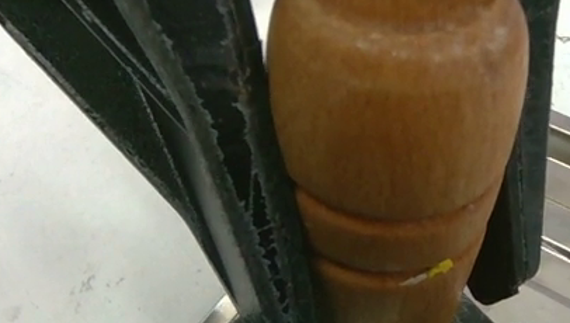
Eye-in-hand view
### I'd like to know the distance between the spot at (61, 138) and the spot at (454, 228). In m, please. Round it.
0.29 m

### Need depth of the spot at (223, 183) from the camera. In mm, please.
67 mm

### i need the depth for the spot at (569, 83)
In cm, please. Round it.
31 cm

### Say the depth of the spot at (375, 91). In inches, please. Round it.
2 in

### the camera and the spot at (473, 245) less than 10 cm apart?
Yes

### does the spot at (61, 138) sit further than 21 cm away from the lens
Yes

